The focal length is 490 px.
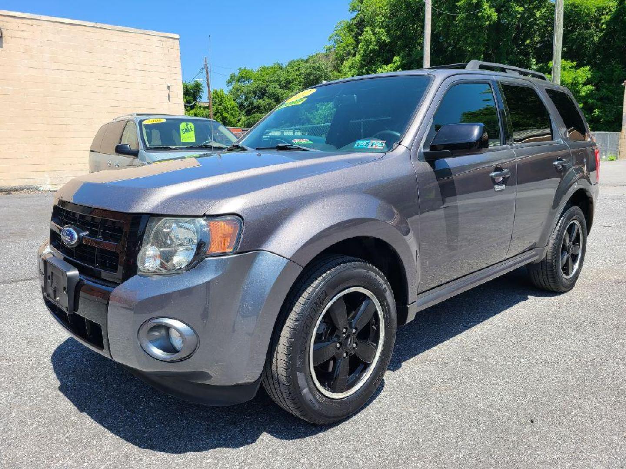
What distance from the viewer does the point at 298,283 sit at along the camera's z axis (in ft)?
7.18

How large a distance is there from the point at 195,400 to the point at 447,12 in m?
30.9

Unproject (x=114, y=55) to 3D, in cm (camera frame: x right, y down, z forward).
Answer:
(-662, -596, 1639)

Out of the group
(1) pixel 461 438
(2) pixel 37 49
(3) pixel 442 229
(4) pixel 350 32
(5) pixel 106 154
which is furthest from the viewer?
(4) pixel 350 32

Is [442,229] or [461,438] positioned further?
[442,229]

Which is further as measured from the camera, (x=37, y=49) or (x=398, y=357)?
(x=37, y=49)

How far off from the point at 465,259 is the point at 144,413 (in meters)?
2.08

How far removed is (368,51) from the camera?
32688 millimetres

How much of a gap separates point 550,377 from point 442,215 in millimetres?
1128

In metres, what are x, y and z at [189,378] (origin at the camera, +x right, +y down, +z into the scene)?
(-0.51, 0.60, 2.05)

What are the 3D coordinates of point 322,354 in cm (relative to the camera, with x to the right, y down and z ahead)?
(5, 56, 230)

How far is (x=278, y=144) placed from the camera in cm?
324

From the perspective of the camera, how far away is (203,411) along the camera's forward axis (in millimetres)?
2557

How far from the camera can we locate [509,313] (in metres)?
3.93

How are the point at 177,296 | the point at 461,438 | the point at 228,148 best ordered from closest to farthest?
1. the point at 177,296
2. the point at 461,438
3. the point at 228,148

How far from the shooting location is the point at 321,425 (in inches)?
93.4

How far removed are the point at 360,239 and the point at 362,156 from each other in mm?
481

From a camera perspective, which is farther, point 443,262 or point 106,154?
point 106,154

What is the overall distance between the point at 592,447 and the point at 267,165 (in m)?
1.99

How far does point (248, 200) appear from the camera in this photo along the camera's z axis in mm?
2059

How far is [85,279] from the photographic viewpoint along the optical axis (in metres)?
2.23

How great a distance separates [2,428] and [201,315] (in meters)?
1.30

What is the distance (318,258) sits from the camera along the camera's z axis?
7.59ft
